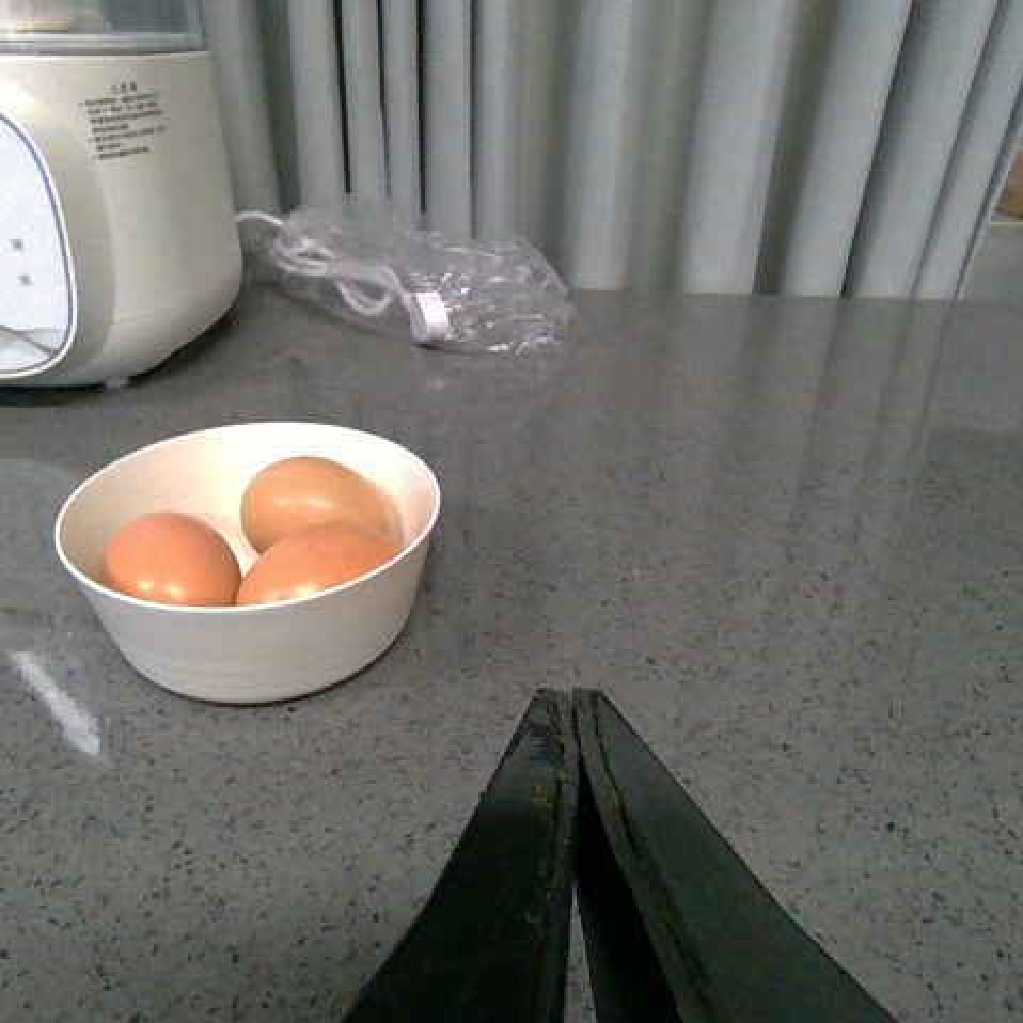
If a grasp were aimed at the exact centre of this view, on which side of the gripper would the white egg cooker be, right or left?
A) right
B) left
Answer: B
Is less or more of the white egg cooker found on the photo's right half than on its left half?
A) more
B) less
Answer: B
